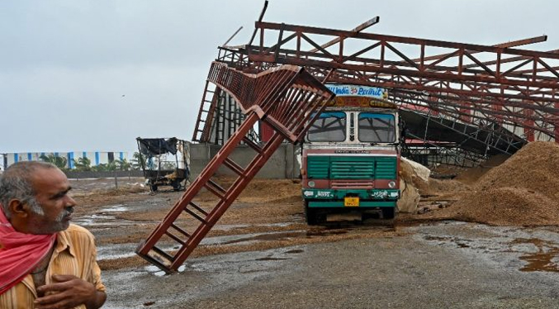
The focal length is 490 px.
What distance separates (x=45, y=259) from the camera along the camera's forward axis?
2.20 metres

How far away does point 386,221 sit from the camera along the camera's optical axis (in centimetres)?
1284

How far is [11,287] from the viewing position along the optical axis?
2.09 meters

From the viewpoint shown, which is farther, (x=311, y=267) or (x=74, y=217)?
(x=74, y=217)

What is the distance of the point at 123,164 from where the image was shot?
202 ft

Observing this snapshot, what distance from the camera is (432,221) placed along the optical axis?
12828 mm

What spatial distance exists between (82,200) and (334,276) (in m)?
19.2

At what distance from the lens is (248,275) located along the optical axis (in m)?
7.30

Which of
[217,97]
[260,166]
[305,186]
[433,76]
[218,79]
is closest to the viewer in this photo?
[260,166]

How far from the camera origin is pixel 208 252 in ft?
29.9

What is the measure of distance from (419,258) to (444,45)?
8.53 meters

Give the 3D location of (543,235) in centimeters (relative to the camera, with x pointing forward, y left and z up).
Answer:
(1011, -541, -165)

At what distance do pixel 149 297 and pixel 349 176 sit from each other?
644 cm

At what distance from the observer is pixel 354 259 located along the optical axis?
812 centimetres

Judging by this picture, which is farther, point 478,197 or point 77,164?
point 77,164

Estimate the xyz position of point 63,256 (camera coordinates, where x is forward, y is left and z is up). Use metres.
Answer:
(2.28, 1.00, -0.47)

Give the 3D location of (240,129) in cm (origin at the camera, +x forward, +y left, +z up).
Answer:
(757, 59, 39)

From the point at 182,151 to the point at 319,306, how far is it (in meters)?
24.0

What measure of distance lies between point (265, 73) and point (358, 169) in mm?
4388

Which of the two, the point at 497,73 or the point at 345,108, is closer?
the point at 345,108

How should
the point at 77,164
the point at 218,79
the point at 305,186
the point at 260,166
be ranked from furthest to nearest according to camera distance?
the point at 77,164 > the point at 218,79 > the point at 305,186 > the point at 260,166

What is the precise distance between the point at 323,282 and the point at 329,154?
5.27 meters

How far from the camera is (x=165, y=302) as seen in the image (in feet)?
19.8
